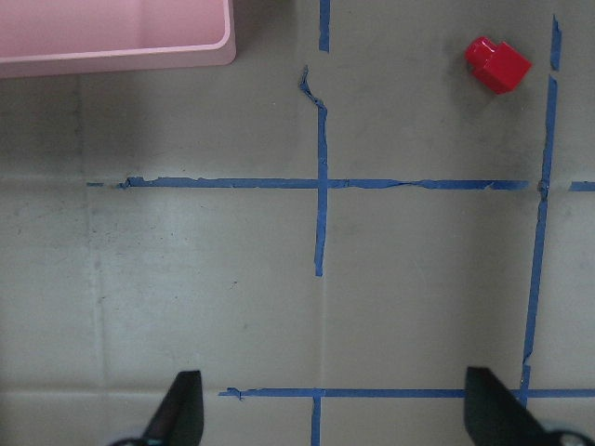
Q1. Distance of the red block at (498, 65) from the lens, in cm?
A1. About 41.0 cm

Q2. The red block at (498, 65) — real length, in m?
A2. About 0.059 m

